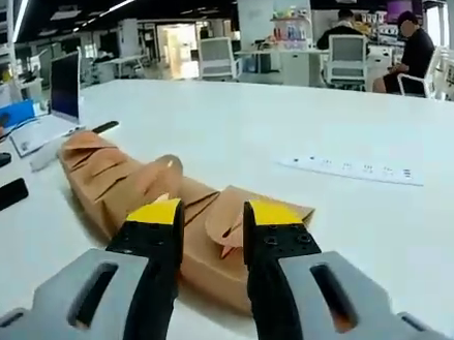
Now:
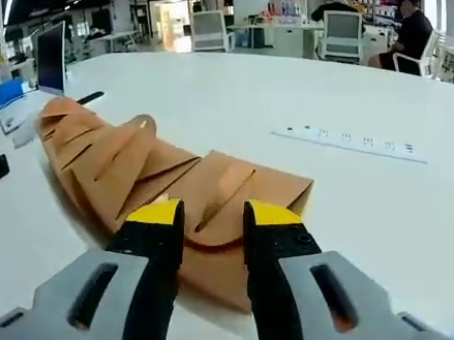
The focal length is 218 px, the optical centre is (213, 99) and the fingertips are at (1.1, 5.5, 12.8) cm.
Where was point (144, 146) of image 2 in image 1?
[173, 183]
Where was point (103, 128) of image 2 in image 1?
[128, 163]
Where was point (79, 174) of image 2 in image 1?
[110, 206]
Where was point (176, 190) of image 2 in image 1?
[202, 220]
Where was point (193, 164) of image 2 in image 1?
[214, 198]
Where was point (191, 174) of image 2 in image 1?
[213, 206]
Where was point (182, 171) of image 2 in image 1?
[205, 203]
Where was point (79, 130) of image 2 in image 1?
[106, 164]
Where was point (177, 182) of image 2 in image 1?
[201, 213]
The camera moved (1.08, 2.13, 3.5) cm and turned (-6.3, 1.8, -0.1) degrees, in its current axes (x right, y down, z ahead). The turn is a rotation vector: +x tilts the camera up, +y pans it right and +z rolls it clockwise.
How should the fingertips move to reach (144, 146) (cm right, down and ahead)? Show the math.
Same point in image 1: (173, 183)
Lens distortion: small
With the camera's turn undone = (173, 183) rotated by (6.3, -1.8, 0.1) degrees = (167, 157)
Disparity in x = 167 - 144 = 23 px
Pixels from centre = 167 - 213 = -46 px
Depth = (focal length · move right - pixels from centre · move ahead) / disparity = (218 · 1.08 - (-46) · 3.5) / 23 = (235.44 - (-161)) / 23 = 396.44 / 23 = 17.2 cm
Right of the camera ≈ -5.7 cm
Down from the camera ≈ 3.9 cm
From the fingertips = (right, down, depth) - fingertips = (-5.7, 3.9, 17.2) - (1.1, 5.5, 12.8) = (-6.8, -1.6, 4.4) cm
Between the fingers? no
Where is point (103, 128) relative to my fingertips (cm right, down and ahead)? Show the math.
Same point in image 1: (128, 163)
Lens distortion: too large to triangulate
Depth by eye ≈ 24.4 cm
Right of the camera ≈ -13.5 cm
Down from the camera ≈ 3.6 cm
From the fingertips = (right, down, depth) - fingertips = (-13.5, 3.6, 24.4) - (1.1, 5.5, 12.8) = (-14.6, -1.9, 11.6) cm
Between the fingers? no
